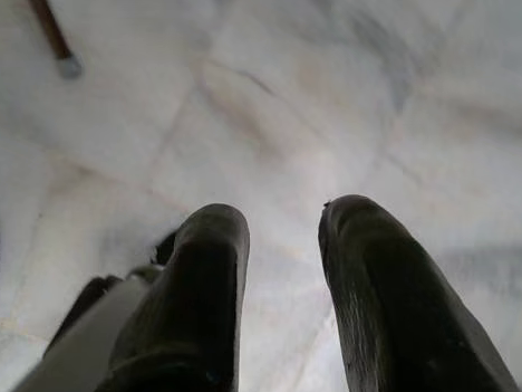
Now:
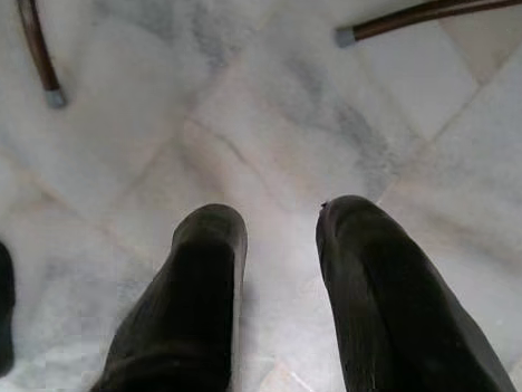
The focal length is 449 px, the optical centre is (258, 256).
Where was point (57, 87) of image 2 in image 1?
[69, 55]
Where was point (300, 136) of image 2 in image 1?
[319, 55]
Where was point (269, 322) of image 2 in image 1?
hidden
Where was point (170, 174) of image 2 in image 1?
[200, 121]
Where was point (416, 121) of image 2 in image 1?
[429, 14]
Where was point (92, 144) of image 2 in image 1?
[115, 107]
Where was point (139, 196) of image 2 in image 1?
[175, 149]
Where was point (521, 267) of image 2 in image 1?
out of view
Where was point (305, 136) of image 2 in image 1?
[323, 54]
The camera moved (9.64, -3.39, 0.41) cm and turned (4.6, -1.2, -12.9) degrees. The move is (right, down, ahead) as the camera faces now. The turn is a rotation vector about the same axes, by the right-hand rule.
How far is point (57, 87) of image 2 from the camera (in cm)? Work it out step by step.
Match in image 1: (69, 55)
Lens distortion: small
Corrected for the turn = (69, 55) rotated by (-4.6, 1.2, 12.9) degrees = (130, 64)
Disparity in x = 130 - 57 = 73 px
Pixels from centre = 130 - 258 = -128 px
Depth = (focal length × move right - pixels from centre × move ahead) / disparity = (449 × 9.64 - (-128) × 0.41) / 73 = (4328.36 - (-52.48)) / 73 = 4380.84 / 73 = 60.0 cm
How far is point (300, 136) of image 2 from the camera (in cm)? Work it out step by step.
Match in image 1: (319, 55)
Lens distortion: small
Corrected for the turn = (319, 55) rotated by (-4.6, 1.2, 12.9) degrees = (365, 115)
Disparity in x = 365 - 300 = 65 px
Pixels from centre = 365 - 258 = 107 px
Depth = (focal length × move right - pixels from centre × move ahead) / disparity = (449 × 9.64 - 107 × 0.41) / 65 = (4328.36 - 43.87) / 65 = 4284.49 / 65 = 65.9 cm
